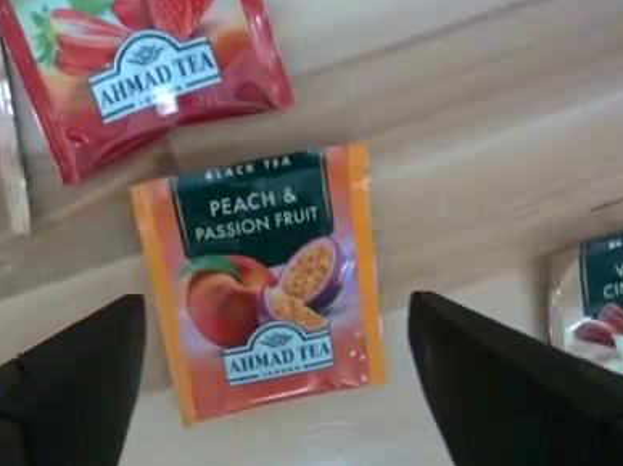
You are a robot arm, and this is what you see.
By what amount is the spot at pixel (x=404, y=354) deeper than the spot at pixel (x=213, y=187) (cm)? 3.2cm
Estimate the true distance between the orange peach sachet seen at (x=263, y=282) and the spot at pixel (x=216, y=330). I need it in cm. 2.0cm
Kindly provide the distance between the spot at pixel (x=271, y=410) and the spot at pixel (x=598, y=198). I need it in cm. 12.2cm
